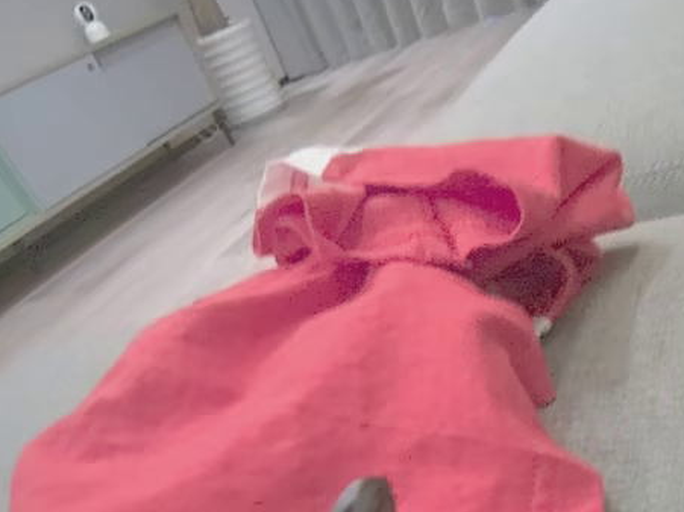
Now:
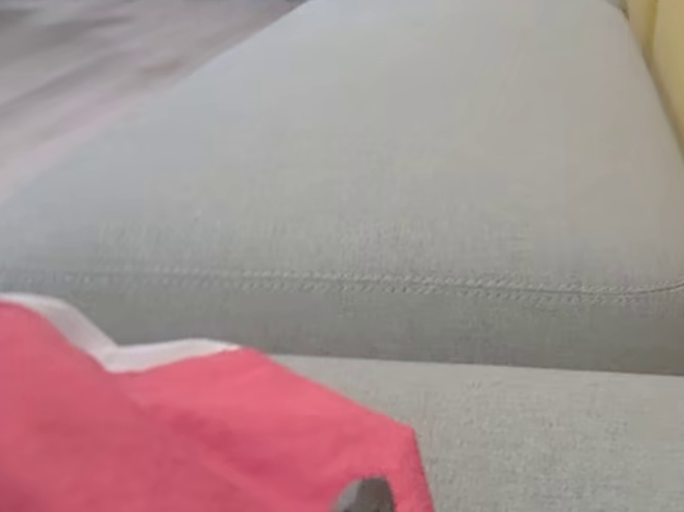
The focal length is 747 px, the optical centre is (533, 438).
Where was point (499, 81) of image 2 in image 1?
out of view
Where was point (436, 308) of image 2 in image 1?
out of view
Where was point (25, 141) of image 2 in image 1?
hidden
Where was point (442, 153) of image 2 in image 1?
out of view
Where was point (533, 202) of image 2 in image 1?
out of view
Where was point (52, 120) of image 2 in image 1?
hidden
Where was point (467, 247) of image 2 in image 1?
out of view
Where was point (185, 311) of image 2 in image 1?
hidden
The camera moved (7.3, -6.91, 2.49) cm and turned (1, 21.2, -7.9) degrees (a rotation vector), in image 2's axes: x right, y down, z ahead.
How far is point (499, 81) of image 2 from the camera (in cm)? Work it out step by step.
Match in image 1: out of view, so can't triangulate
Depth: about 75.9 cm
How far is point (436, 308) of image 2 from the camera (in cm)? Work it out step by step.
Match in image 1: out of view, so can't triangulate
Depth: about 48.6 cm
